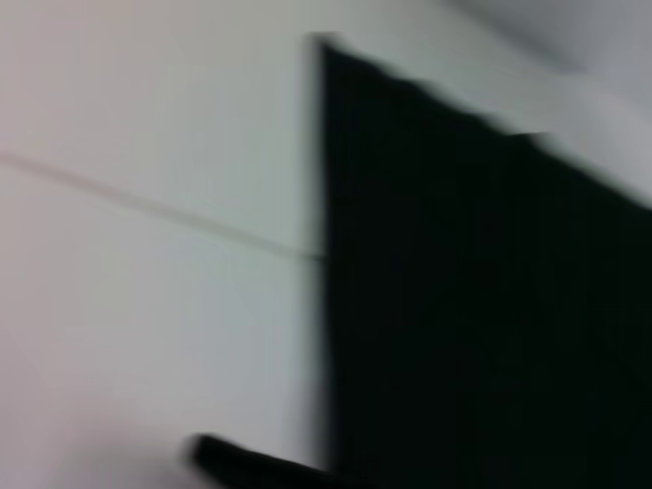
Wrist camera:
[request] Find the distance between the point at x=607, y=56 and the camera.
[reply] approximately 0.90 m
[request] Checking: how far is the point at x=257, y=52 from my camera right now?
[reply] approximately 0.48 m
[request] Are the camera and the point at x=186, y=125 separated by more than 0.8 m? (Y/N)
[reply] N
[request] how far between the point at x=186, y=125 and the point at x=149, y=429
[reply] approximately 0.19 m
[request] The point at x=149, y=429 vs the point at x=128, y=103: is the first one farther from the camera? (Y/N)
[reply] N
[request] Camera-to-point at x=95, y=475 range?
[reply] approximately 0.22 m
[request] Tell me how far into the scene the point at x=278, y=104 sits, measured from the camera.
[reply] approximately 0.44 m
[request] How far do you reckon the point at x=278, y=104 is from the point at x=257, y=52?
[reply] approximately 0.06 m
